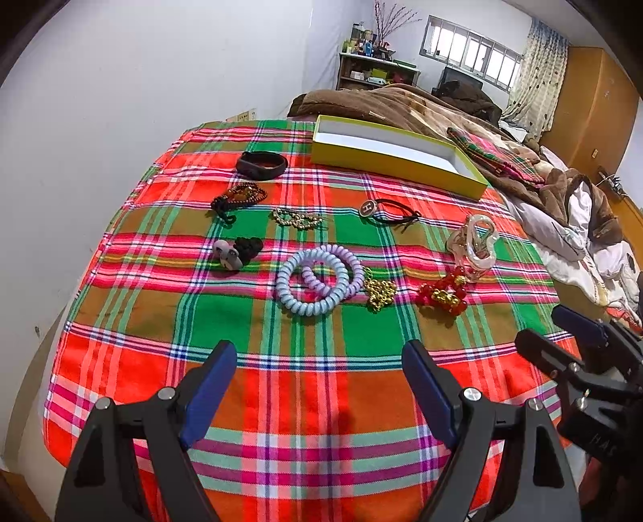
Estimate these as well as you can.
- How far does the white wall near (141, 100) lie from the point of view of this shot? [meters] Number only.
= 0.519
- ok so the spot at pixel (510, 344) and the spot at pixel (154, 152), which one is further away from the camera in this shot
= spot at pixel (154, 152)
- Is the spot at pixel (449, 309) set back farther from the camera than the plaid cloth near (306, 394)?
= yes
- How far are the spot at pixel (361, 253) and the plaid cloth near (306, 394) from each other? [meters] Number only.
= 0.131
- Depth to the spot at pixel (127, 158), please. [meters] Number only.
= 0.602
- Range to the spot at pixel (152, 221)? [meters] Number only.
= 0.215
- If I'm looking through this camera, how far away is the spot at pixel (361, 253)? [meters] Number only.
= 0.220
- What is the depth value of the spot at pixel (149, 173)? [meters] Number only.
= 0.278
